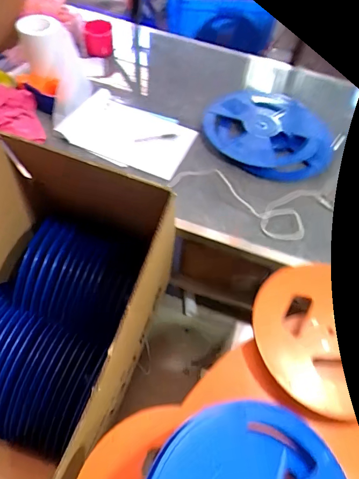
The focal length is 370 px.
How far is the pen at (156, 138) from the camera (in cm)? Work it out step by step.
Edge pixels: (135, 139), (178, 135)
Physical size parallel to the image plane ≈ 12.2 cm
Size in pixels = √((178 - 135)² + (139 - 135)²) = 43 px
Distance from the camera = focal length × physical size / size in pixels = 370 × 12.2 / 43 = 105.0 cm
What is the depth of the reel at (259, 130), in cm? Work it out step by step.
Edge pixels: (217, 100), (323, 171)
Physical size parallel to the image plane ≈ 35.7 cm
Size in pixels = √((323 - 217)² + (171 - 100)²) = 128 px
Distance from the camera = focal length × physical size / size in pixels = 370 × 35.7 / 128 = 103.2 cm
